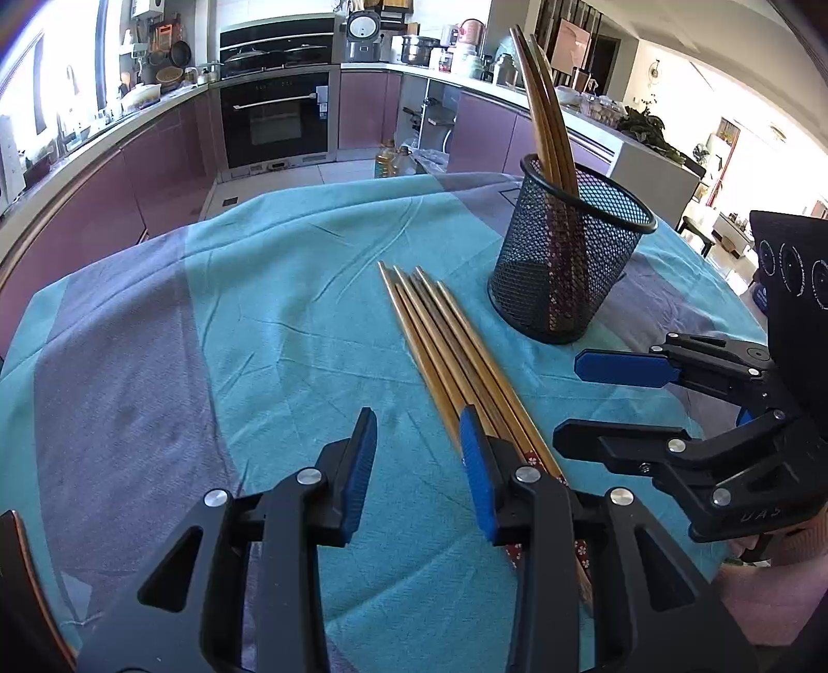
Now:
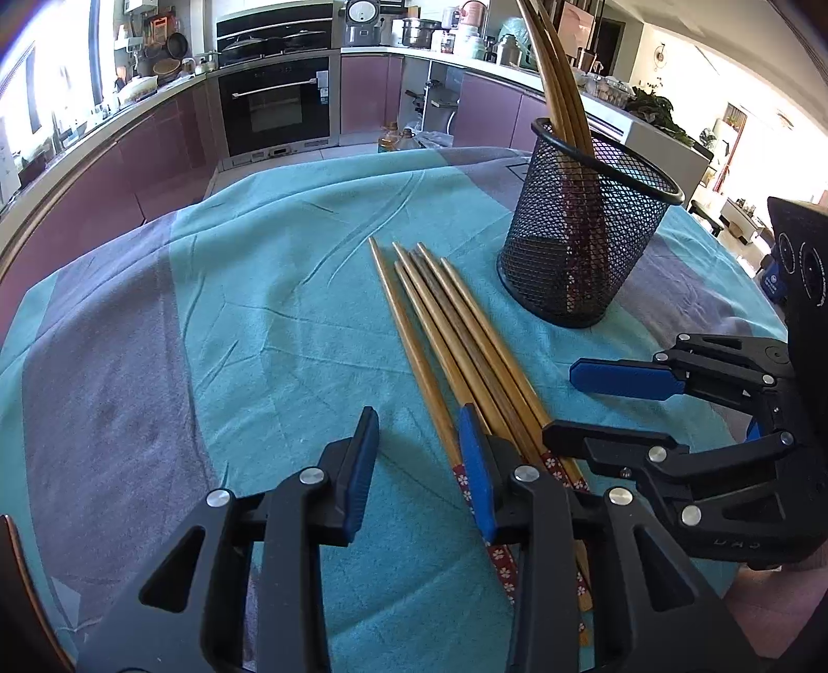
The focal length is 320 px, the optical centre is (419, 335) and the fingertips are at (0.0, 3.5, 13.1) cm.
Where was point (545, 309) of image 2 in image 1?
[529, 327]
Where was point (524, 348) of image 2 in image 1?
[510, 361]
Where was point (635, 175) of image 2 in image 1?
[613, 207]
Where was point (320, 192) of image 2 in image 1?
[327, 216]
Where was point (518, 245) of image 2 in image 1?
[507, 269]
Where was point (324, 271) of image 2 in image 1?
[332, 290]
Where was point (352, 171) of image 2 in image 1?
[356, 196]
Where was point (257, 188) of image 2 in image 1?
[267, 209]
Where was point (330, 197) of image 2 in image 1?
[337, 221]
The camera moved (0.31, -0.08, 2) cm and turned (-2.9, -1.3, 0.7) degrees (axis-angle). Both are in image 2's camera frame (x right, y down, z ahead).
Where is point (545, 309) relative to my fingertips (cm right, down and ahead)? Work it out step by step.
Same point in image 1: (529, 327)
Lens distortion: small
With the camera's turn undone = (529, 327) rotated by (2.9, 1.3, -0.7) degrees = (537, 309)
Shift in x = 537 − 545 = -8 px, too small to triangulate
Depth ≈ 15.5 cm
Right of the camera ≈ 6.5 cm
Down from the camera ≈ -1.4 cm
Offset = (right, down, depth) − fingertips = (6.5, -1.4, 15.5) − (0.0, 3.5, 13.1) = (6.5, -4.9, 2.4) cm
Between the fingers? no
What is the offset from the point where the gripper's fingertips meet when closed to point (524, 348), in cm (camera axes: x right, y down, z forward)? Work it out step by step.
Same point in image 1: (510, 361)
Lens distortion: small
With the camera's turn undone = (510, 361) rotated by (2.9, 1.3, -0.7) degrees = (518, 344)
Shift in x = 518 − 524 = -6 px, too small to triangulate
Depth ≈ 14.7 cm
Right of the camera ≈ 5.0 cm
Down from the camera ≈ 0.6 cm
Offset = (right, down, depth) − fingertips = (5.0, 0.6, 14.7) − (0.0, 3.5, 13.1) = (5.0, -2.9, 1.6) cm
Between the fingers? no
